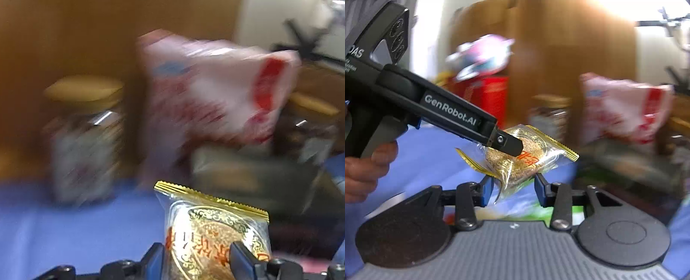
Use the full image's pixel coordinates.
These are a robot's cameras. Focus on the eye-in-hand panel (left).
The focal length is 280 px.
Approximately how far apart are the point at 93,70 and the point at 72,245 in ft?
0.770

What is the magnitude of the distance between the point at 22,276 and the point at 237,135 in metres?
0.325

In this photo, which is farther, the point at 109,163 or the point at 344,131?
the point at 344,131

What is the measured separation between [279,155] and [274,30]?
8.60 inches

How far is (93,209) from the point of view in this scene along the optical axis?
0.354 m

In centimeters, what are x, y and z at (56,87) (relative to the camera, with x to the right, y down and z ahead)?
(-14.6, -7.0, 32.7)

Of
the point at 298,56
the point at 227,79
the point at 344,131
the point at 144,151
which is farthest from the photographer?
the point at 344,131

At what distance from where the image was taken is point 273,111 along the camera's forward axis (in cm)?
40.3

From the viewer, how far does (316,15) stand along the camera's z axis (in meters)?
0.419

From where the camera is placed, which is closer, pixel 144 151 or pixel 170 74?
pixel 170 74

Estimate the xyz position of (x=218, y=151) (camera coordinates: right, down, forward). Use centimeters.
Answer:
(6.2, 1.5, 37.0)

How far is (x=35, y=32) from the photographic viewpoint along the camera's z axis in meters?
0.330

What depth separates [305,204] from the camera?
28.2 cm

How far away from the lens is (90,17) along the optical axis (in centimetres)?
34.5

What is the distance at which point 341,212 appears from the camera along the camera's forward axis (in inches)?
10.73

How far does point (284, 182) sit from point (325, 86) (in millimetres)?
283

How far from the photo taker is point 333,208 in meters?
0.281

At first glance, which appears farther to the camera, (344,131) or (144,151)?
(344,131)

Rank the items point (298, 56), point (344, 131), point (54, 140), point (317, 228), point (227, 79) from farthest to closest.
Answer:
point (344, 131) > point (298, 56) > point (227, 79) > point (54, 140) > point (317, 228)

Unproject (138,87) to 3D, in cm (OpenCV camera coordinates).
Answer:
(-5.1, -7.9, 40.5)

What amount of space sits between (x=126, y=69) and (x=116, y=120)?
8.9 centimetres

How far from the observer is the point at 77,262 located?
0.262 m

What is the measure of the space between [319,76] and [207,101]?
0.263 meters
